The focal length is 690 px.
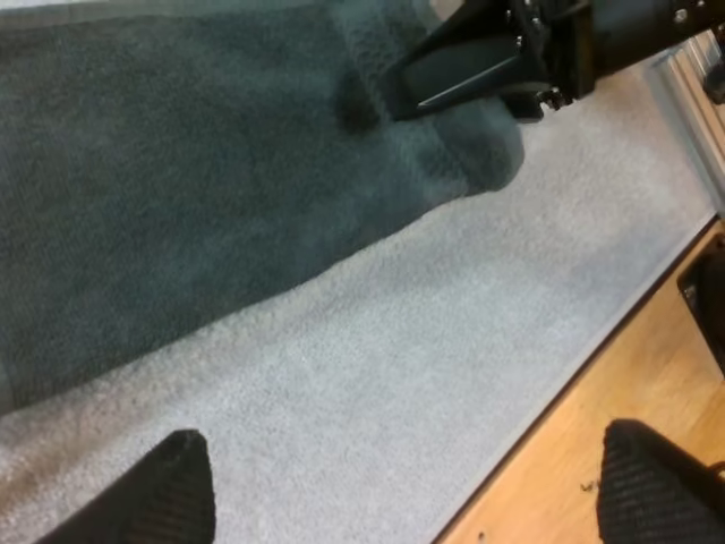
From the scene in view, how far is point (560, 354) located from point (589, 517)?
9.6cm

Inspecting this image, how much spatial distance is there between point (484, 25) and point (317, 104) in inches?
3.83

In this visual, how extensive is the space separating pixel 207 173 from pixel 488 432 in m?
0.20

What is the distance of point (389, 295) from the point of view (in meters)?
0.36

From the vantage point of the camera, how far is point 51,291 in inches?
10.65

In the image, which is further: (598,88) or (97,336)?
(598,88)

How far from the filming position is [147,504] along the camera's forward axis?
75 mm

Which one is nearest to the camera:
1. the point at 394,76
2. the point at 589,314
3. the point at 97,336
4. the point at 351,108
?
the point at 97,336

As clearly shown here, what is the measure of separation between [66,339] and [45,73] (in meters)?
0.11

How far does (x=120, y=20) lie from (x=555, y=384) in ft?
0.99

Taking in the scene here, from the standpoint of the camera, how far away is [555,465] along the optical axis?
40.0 cm

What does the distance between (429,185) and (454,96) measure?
8.5 cm

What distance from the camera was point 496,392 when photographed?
0.39 metres

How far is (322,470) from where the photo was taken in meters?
0.32

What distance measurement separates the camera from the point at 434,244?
0.38 metres

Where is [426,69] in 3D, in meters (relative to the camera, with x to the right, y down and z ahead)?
(0.022, -0.095, 0.306)

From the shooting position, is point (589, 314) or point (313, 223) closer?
point (313, 223)

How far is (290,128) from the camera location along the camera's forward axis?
34.0 centimetres

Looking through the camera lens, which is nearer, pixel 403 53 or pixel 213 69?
pixel 213 69

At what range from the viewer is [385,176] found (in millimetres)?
368

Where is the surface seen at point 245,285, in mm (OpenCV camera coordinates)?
(-60, 0, 314)

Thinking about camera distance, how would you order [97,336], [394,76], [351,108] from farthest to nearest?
[351,108] > [394,76] > [97,336]

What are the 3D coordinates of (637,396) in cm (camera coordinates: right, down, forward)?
(16.9, 7.3, 45.1)
